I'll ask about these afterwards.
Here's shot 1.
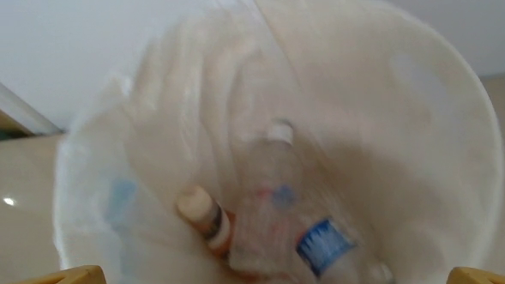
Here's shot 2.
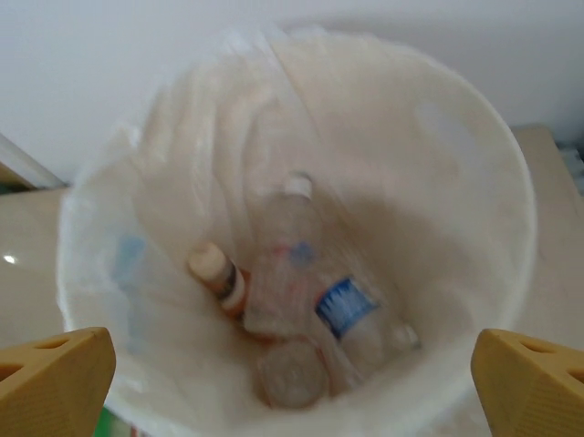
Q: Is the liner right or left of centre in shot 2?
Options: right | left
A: right
